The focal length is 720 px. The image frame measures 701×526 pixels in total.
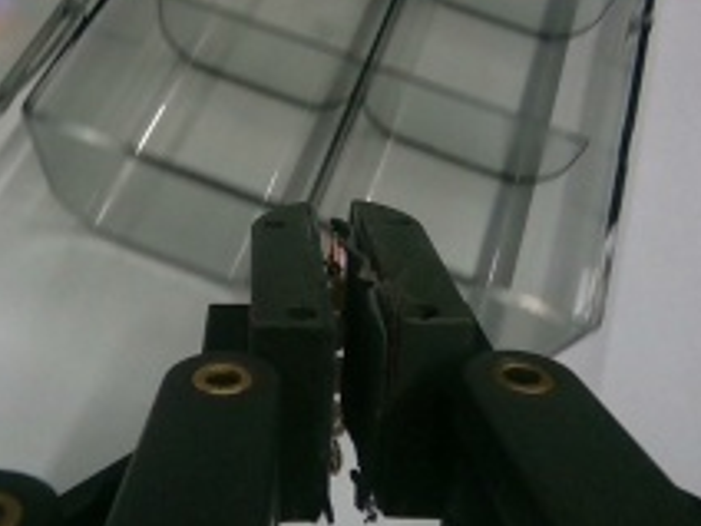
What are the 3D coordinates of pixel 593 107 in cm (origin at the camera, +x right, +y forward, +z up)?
(7.2, 22.5, 4.7)

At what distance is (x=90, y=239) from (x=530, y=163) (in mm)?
125

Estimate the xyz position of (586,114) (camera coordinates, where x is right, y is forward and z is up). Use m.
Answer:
(0.070, 0.225, 0.045)

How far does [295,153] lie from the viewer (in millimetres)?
201

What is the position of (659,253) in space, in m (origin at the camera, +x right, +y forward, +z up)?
(0.084, 0.210, 0.003)

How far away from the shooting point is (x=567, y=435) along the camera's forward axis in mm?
67

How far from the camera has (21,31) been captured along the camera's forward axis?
201 mm

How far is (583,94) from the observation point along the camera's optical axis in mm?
228

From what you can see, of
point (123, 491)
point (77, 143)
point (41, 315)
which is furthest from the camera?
point (41, 315)

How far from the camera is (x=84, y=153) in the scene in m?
0.144

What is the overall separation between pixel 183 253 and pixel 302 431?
10.4 cm

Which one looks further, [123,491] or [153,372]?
[153,372]

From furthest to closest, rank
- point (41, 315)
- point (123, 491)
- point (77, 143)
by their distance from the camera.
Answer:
1. point (41, 315)
2. point (77, 143)
3. point (123, 491)

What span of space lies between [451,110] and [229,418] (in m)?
0.167

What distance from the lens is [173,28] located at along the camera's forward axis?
0.211m

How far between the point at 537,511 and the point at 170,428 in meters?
0.031

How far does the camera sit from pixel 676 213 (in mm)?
218

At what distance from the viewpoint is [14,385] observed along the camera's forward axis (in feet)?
0.521

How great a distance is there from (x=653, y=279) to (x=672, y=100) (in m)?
0.067

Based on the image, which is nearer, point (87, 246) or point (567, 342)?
point (567, 342)

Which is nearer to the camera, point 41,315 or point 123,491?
point 123,491

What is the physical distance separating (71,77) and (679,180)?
6.84 inches

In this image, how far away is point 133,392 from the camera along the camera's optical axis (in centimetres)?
16.4
